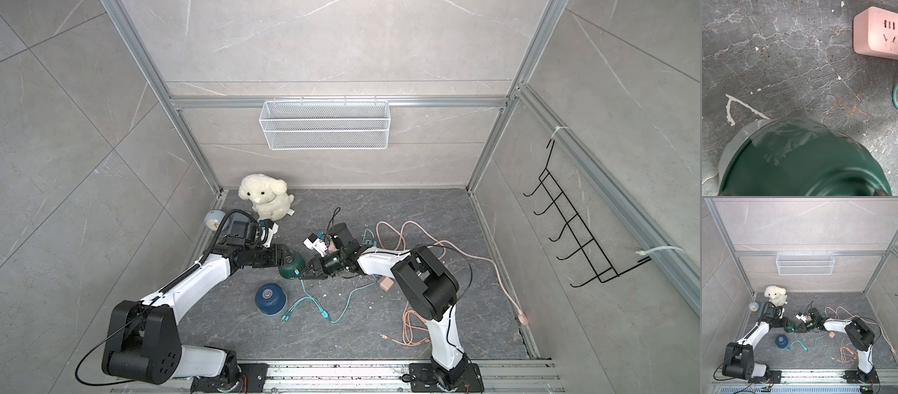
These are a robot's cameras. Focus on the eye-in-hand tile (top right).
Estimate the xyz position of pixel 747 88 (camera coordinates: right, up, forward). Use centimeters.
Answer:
(-4.6, 0.8, 18.6)

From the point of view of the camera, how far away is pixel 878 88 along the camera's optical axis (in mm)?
255

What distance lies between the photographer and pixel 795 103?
20.7 cm

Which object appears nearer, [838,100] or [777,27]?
[777,27]

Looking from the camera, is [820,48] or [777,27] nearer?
[777,27]

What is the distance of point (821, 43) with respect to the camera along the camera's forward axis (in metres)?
0.22

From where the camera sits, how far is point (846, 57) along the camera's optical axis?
0.770ft

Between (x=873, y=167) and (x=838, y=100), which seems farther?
(x=838, y=100)

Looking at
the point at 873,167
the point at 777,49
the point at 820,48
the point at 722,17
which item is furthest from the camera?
the point at 820,48

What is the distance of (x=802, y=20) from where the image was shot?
21.0cm

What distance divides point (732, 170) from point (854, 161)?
60mm

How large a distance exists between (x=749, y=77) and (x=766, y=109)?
0.03 metres

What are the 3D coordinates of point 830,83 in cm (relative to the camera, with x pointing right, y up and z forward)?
(3.2, 1.5, 22.5)

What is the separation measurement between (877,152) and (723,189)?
0.19 meters

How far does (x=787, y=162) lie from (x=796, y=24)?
150 millimetres

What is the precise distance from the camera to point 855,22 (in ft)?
0.77

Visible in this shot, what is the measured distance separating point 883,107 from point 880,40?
0.257 ft

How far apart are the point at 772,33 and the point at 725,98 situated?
7.0 centimetres

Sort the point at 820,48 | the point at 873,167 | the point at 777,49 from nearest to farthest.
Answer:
the point at 873,167
the point at 777,49
the point at 820,48

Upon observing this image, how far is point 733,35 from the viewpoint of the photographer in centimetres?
18.1

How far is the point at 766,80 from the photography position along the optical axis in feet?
0.64

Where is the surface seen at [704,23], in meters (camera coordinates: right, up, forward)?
(-0.077, 0.057, 0.171)

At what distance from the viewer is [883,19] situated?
22.2 centimetres
